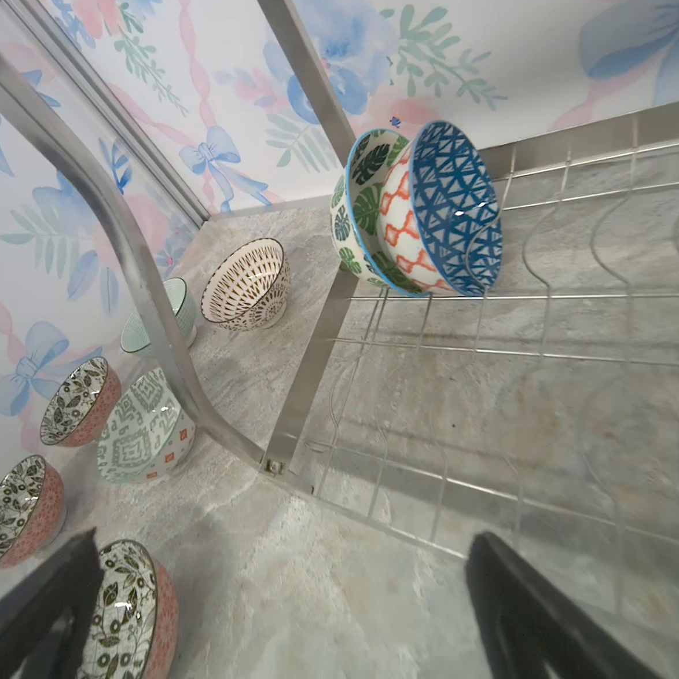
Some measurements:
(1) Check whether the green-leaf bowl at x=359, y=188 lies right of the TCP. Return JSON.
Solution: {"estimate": true}
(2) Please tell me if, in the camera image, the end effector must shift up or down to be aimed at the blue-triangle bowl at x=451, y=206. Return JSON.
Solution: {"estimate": "up"}
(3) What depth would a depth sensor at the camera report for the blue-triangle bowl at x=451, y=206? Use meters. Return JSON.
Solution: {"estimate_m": 0.320}
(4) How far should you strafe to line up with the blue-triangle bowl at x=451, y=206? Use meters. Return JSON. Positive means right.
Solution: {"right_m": 0.141}
